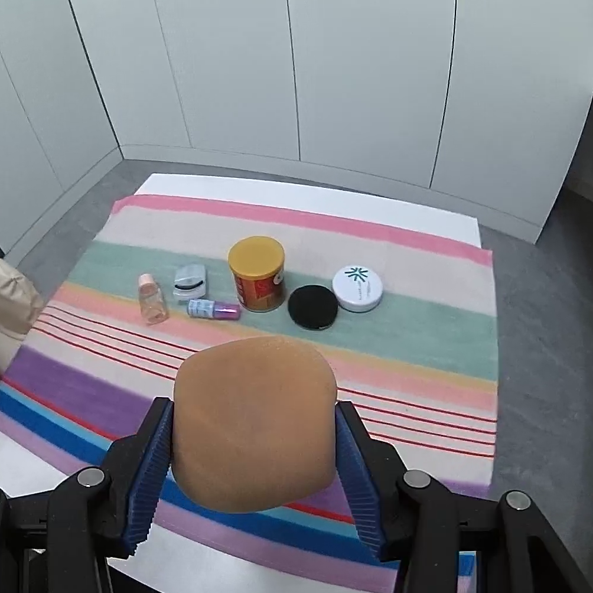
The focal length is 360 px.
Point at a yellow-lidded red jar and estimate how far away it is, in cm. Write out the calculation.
Position in the image: (255, 260)
Edges: (256, 235), (257, 310)
Size in the image = √((257 − 256)² + (310 − 235)²) = 75 px
True size ≈ 8.0 cm
Depth = focal length × true size ÷ size in the image = 360 × 8.0 ÷ 75 = 38.4 cm
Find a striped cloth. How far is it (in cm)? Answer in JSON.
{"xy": [416, 361], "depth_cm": 33.8}
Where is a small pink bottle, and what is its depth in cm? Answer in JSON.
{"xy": [153, 308], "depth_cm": 40.9}
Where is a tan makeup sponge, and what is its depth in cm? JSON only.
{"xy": [255, 423], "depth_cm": 10.9}
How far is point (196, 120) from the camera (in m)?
1.256
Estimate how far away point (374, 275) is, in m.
0.388
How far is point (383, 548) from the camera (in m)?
0.061
